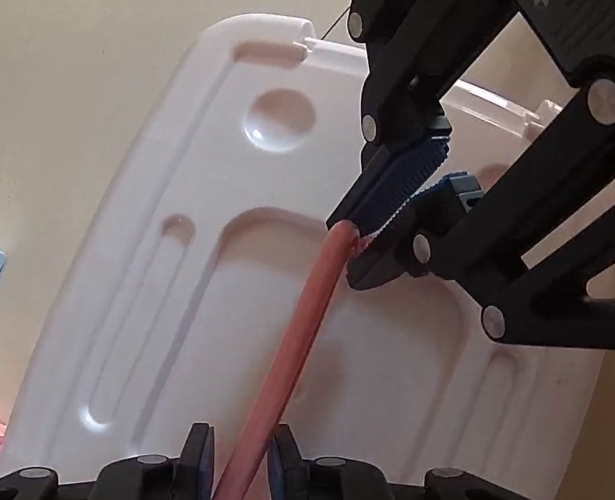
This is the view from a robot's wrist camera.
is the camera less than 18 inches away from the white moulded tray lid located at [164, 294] yes
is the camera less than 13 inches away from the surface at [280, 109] yes
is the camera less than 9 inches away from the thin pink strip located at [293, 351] yes
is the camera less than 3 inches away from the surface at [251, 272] no
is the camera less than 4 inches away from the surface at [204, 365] no
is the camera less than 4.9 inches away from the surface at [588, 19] yes
